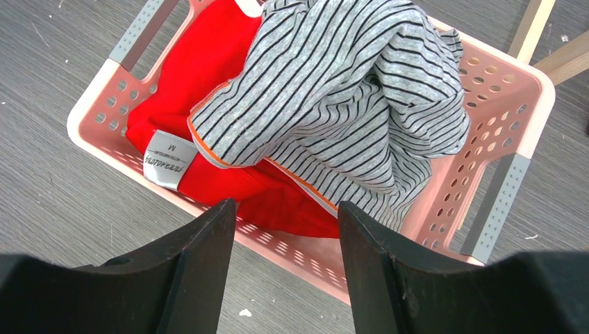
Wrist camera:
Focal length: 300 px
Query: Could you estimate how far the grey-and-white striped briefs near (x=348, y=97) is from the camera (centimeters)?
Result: 15.7 centimeters
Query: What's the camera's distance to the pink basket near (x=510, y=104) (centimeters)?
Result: 23.9 centimeters
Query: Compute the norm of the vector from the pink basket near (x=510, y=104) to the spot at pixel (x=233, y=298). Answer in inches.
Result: 11.2 inches
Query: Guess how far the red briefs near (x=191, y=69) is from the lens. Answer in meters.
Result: 0.228 meters
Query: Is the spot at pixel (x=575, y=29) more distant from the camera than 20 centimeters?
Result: yes
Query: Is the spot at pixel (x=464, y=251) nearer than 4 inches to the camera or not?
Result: no
